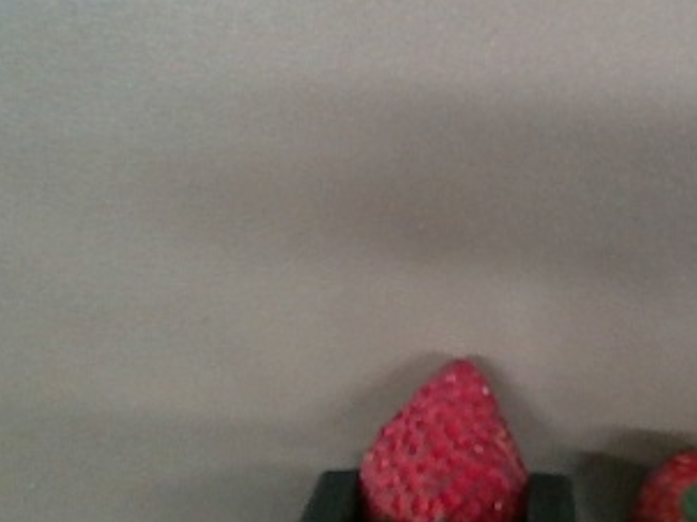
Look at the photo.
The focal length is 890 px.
Estimate the camera's range to the surface at column 295, row 302.
164 mm

Estimate the camera's range to the surface at column 343, row 272.
162 mm

Estimate the camera's range to the surface at column 422, row 412.
154 mm

